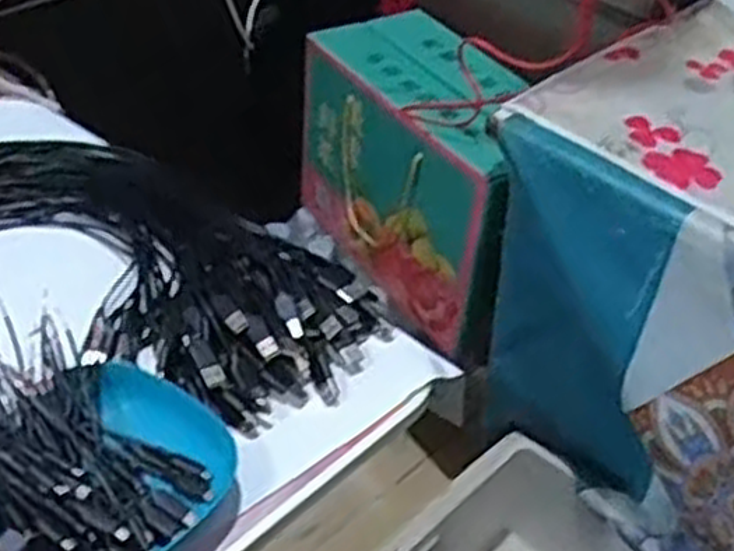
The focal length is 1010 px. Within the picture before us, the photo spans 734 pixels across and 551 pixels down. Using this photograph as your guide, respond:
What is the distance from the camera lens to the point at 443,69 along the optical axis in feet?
3.58

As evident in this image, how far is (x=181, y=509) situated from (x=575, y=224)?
47.2 cm

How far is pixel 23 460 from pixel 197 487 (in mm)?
95

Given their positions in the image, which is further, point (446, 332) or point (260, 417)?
point (446, 332)

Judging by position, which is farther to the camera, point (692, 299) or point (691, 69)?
point (691, 69)

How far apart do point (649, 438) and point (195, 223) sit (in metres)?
0.46

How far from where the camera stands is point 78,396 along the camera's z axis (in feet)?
1.93

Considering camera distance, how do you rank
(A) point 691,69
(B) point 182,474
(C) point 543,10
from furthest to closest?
1. (C) point 543,10
2. (A) point 691,69
3. (B) point 182,474

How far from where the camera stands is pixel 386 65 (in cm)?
110.8

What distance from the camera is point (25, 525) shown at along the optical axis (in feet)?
1.69

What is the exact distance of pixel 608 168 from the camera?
2.769ft

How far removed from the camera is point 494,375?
1.06m

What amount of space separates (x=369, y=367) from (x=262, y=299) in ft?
0.27

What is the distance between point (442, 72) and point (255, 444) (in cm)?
59.9

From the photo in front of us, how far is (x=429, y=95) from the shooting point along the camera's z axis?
1061mm

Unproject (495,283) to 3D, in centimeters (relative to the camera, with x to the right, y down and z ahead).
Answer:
(12.8, 0.8, 100.0)

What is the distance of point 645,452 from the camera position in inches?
37.28

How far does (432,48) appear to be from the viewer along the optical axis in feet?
3.69

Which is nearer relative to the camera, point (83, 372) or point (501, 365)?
point (83, 372)

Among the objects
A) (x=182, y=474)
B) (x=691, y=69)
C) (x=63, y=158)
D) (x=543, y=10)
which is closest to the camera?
(x=182, y=474)

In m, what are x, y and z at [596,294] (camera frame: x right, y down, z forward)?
(0.207, 0.017, 0.909)

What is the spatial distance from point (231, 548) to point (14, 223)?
12.99 inches

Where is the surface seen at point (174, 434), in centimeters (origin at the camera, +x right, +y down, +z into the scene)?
(-11.2, 9.2, 58.8)
